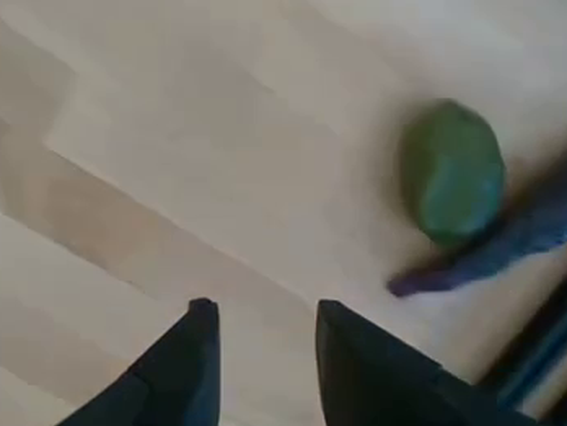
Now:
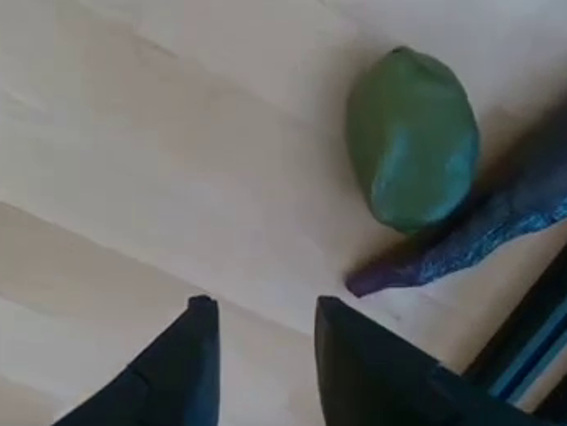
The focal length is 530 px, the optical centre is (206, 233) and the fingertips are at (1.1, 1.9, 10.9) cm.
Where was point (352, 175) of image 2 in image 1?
[401, 195]
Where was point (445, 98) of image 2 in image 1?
[480, 140]
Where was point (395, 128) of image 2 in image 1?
[440, 160]
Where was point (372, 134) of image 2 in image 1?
[420, 165]
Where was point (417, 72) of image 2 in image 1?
[460, 119]
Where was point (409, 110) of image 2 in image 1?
[452, 147]
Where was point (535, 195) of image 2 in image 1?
[545, 222]
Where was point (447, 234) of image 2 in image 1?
[473, 249]
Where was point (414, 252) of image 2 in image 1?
[446, 262]
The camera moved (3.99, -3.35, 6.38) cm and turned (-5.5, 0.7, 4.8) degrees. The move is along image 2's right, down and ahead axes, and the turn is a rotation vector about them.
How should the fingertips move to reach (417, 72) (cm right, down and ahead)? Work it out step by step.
Match in image 1: (460, 119)
Lens distortion: small
Without the rotation = (460, 119) rotated by (5.5, -0.7, -4.8) degrees = (446, 44)
Disparity in x = 446 − 417 = 29 px
Pixels from centre = 446 − 206 = 240 px
Depth = (focal length × move right − pixels from centre × move ahead) ÷ disparity = (530 × 3.99 − 240 × 6.38) ÷ 29 = (2114.7 − 1531.2) ÷ 29 = 583.5 ÷ 29 = 20.1 cm
Right of the camera = (x − centre x) × depth ÷ focal length = (417 − 206) × 20.1 ÷ 530 = 8.0 cm
Down from the camera = (y − centre y) × depth ÷ focal length = (72 − 233) × 20.1 ÷ 530 = -6.1 cm
From the fingertips = (right, down, depth) − fingertips = (8.0, -6.1, 20.1) − (1.1, 1.9, 10.9) = (6.9, -8.0, 9.2) cm
Between the fingers? no
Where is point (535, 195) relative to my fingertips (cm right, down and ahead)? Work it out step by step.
Match in image 1: (545, 222)
Lens distortion: small
Without the rotation = (545, 222) rotated by (5.5, -0.7, -4.8) degrees = (535, 143)
Disparity in y = 143 − 195 = -52 px
Pixels from centre = 143 − 233 = -90 px
Depth = (focal length × move down − pixels from centre × move ahead) ÷ disparity = (530 × (-3.35) − (-90) × 6.38) ÷ (-52) = (-1775.5 − (-574.2)) ÷ (-52) = -1201.3 ÷ (-52) = 23.1 cm
Right of the camera = (x − centre x) × depth ÷ focal length = (535 − 206) × 23.1 ÷ 530 = 14.3 cm
Down from the camera = (y − centre y) × depth ÷ focal length = (195 − 233) × 23.1 ÷ 530 = -1.7 cm
From the fingertips = (right, down, depth) − fingertips = (14.3, -1.7, 23.1) − (1.1, 1.9, 10.9) = (13.2, -3.6, 12.2) cm
Between the fingers? no
